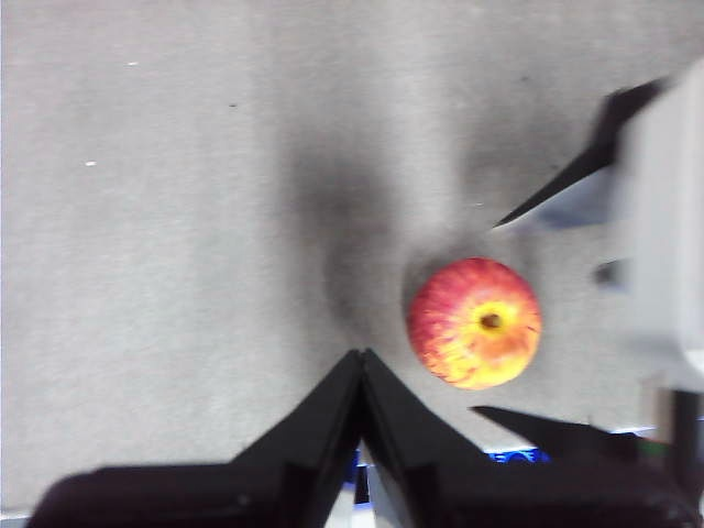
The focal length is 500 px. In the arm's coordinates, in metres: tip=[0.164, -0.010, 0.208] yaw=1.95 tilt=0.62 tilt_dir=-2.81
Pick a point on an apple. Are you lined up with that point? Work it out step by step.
Apple: at (475, 325)
Spot straight below the gripper: (354, 392)
Error right in the picture ≈ 0.071 m
Error up in the picture ≈ 0.037 m
Picture right, in the arm's axes = (cos(yaw), sin(yaw)) = (cos(1.95), sin(1.95)) = (-0.370, 0.929)
Picture up, in the arm's axes = (-sin(yaw), cos(yaw)) = (-0.929, -0.370)
Move = error right * picture right + error up * picture up = 0.071 * (-0.370, 0.929) + 0.037 * (-0.929, -0.370) = (-0.061, 0.052) m
Target = tip + move = (0.164, -0.010) + (-0.061, 0.052) = (0.103, 0.042) m
Distance to move = sqrt((-0.061)^2 + 0.052^2) = 0.080 m
Lined up (within 0.02 m)? 0.080 >= 0.02, so no
